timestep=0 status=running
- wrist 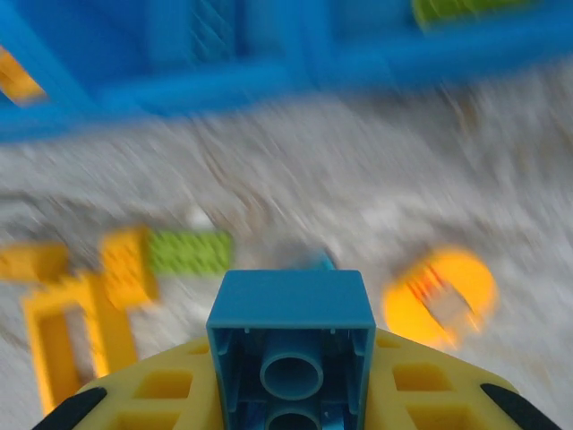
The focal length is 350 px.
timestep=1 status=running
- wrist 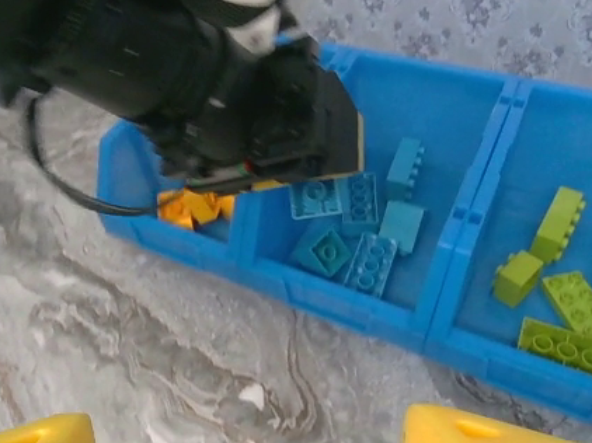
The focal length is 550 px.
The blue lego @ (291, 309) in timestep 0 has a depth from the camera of 6.9 centimetres.
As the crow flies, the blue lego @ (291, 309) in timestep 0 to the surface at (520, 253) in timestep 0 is 19.9 centimetres.
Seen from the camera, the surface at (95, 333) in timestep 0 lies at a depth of 24.6 centimetres.
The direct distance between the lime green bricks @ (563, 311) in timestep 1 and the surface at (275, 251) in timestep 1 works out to 22.9 centimetres.
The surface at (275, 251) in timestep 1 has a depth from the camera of 46.4 centimetres.
